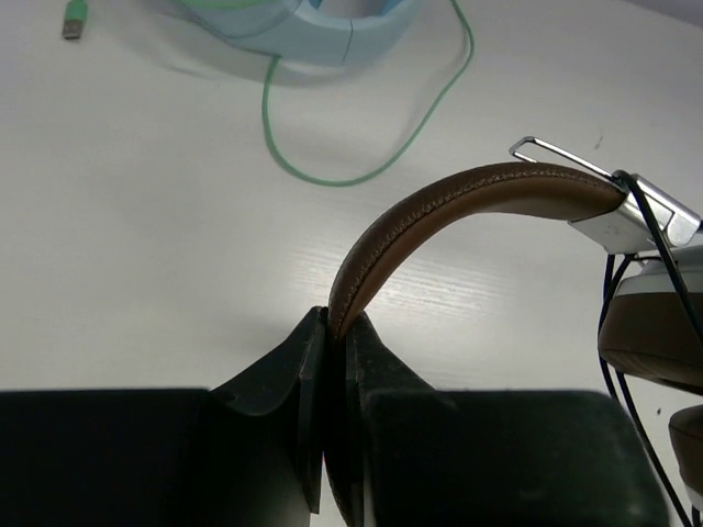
The distance from the camera to the brown headband at (x=461, y=198) comes out to 125 millimetres.
The distance from the brown headband at (x=461, y=198) to the surface at (x=298, y=261) is 201 millimetres.
Looking through the camera, the surface at (x=158, y=165) is about 302 millimetres away.
Between the surface at (x=494, y=222) and the surface at (x=1, y=310), the lens is nearest to the surface at (x=1, y=310).
Judging by eye, the surface at (x=298, y=261) is 312 millimetres from the camera.
The scene depth at the surface at (x=43, y=190) is 280 millimetres.
The depth of the surface at (x=290, y=371) is 89 millimetres.
